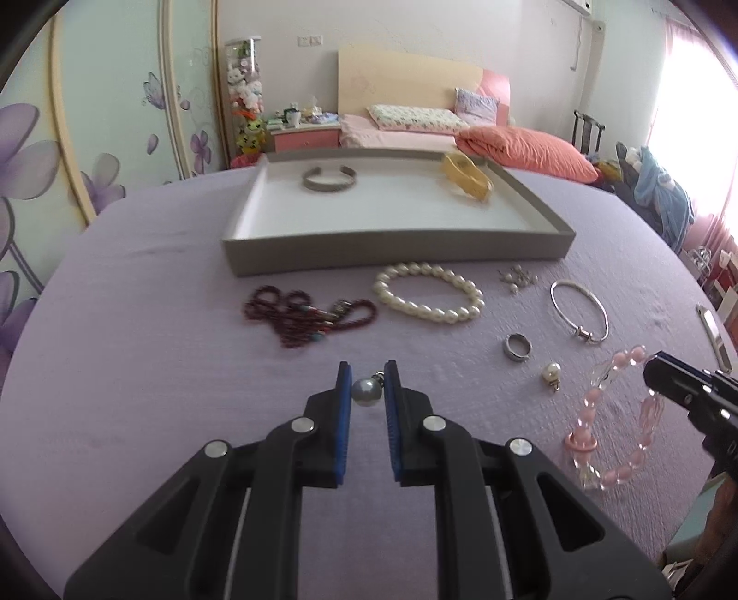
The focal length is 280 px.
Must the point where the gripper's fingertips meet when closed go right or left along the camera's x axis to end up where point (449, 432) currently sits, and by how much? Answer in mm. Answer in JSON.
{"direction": "right", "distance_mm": 24}

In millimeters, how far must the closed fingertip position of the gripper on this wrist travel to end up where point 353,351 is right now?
40

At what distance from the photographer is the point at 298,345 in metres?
0.169

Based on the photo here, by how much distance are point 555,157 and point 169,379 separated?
1589mm

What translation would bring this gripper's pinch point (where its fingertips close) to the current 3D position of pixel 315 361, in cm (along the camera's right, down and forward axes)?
(-3.1, 0.1, 3.3)

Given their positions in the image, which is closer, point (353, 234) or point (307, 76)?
point (353, 234)

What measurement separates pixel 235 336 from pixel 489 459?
16.3 cm

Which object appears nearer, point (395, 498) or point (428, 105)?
point (395, 498)

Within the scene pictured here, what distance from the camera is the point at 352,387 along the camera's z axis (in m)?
0.120

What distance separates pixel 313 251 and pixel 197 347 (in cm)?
10.7

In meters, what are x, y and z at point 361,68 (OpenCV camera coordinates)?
(-0.048, -1.674, 1.531)

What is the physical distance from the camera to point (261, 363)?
0.160 metres

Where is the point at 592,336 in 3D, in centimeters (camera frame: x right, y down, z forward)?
(19.1, 3.0, 18.4)

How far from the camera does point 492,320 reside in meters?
0.192

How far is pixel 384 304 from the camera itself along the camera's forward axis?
0.644ft

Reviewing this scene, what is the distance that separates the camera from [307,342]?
0.172 metres

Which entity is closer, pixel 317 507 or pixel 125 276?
pixel 317 507

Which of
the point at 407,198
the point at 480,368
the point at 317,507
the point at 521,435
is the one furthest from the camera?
the point at 407,198

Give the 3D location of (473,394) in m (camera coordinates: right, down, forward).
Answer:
(0.063, 0.055, 0.153)

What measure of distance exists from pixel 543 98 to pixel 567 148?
154.1cm

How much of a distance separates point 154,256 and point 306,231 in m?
0.163

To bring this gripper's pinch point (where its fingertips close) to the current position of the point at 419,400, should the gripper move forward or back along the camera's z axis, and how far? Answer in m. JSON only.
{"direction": "back", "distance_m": 0.038}

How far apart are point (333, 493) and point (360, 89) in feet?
7.377

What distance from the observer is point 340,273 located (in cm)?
21.5

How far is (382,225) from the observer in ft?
0.865

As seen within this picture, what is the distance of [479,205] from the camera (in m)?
0.310

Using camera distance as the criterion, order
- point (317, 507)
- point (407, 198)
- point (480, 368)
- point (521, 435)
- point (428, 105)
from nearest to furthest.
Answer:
point (317, 507) → point (521, 435) → point (480, 368) → point (407, 198) → point (428, 105)
